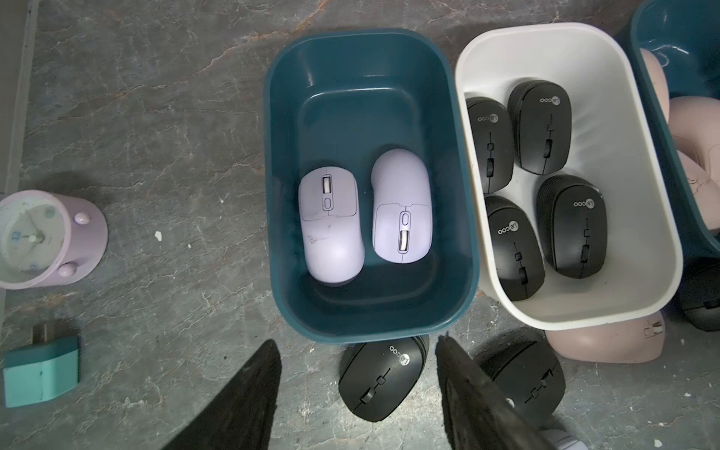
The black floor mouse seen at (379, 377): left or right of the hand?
right
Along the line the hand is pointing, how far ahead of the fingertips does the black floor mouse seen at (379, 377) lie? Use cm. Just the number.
7.6
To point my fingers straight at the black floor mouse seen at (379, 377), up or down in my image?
down
